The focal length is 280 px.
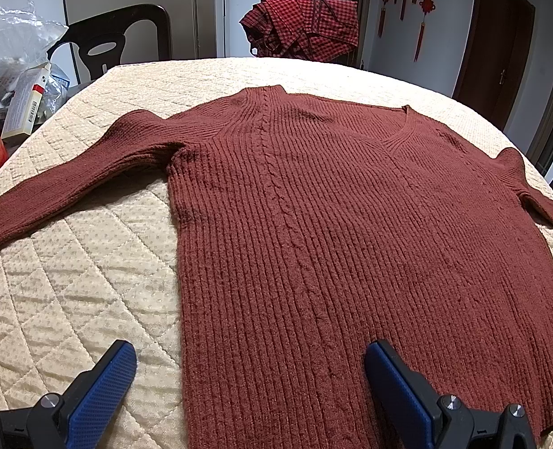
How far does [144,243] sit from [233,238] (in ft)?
0.16

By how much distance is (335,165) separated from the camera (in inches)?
7.24

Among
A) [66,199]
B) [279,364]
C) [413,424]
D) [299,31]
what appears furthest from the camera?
[299,31]

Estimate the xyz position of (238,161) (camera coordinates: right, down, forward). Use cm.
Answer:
(-2.4, -4.1, 17.5)

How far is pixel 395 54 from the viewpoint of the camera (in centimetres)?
235.7

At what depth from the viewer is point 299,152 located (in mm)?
190

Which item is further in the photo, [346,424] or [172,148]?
[172,148]

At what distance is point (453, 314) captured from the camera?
113 millimetres

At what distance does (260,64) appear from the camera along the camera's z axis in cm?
43.2

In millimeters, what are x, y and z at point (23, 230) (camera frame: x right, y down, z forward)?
(-168, -3, 127)

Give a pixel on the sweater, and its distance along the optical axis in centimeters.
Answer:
(343,245), 13.4 centimeters

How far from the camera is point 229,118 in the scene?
225 mm

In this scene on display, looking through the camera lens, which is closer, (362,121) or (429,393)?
(429,393)

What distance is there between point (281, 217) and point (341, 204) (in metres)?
0.04

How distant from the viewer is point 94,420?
5.3cm

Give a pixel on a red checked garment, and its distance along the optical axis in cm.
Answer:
(301,27), 81.7 cm

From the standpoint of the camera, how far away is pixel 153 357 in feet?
0.30

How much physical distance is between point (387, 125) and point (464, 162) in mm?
92

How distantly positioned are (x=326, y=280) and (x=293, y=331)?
2.9 centimetres
